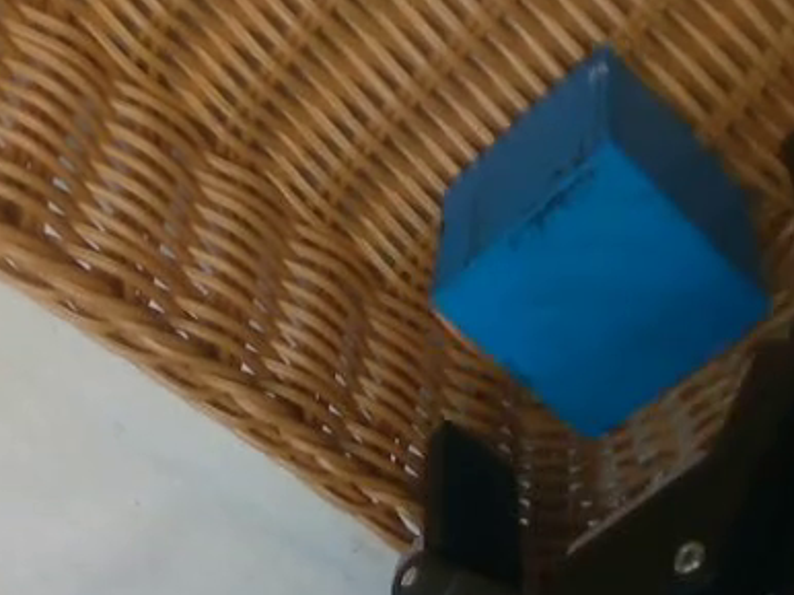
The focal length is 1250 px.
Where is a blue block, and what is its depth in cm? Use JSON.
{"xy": [603, 246], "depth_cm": 24.0}
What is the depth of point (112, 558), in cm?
40.0
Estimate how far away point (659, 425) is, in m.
0.303
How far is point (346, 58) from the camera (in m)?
0.277
